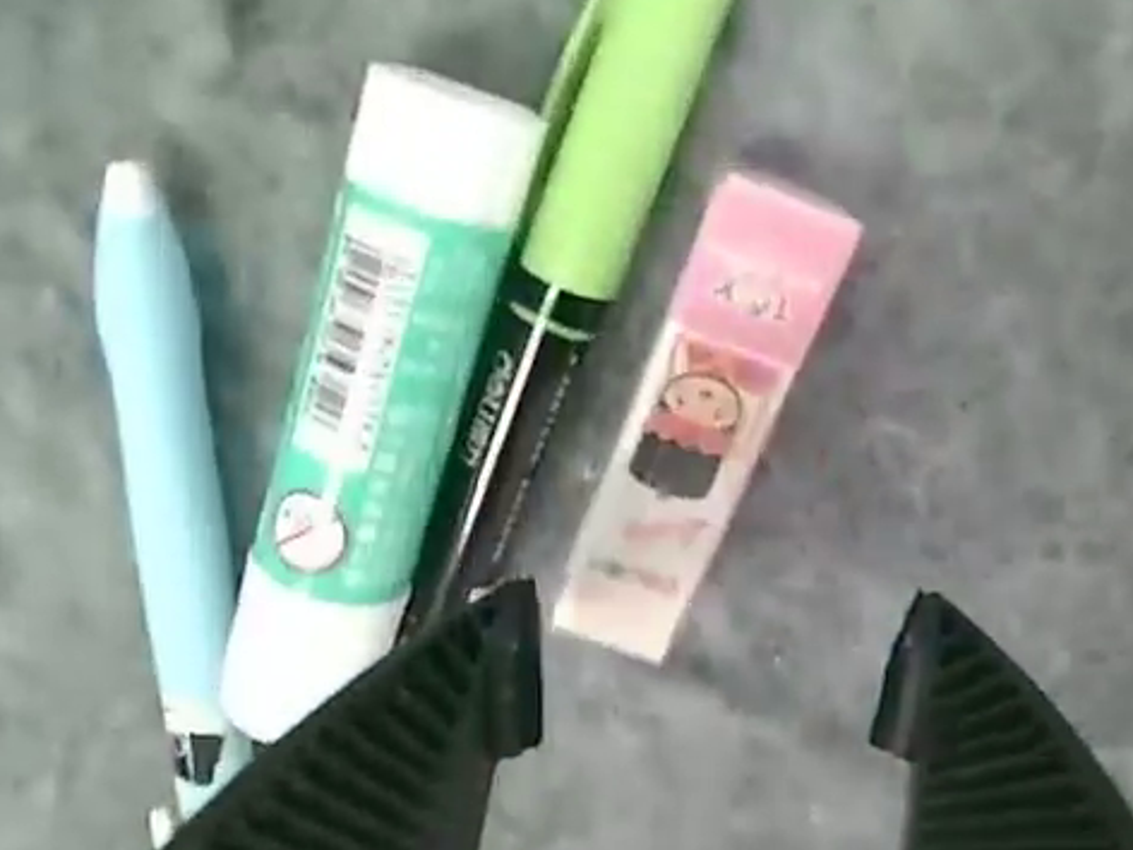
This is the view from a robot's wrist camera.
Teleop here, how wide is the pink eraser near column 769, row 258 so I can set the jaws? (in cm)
1.6 centimeters

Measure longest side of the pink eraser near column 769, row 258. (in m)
0.060 meters

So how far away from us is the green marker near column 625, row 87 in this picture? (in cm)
11.5 centimeters

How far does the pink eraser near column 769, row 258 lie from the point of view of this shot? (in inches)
4.6 inches

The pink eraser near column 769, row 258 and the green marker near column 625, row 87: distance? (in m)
0.024 meters

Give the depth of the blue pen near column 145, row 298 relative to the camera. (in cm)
12.5 centimeters

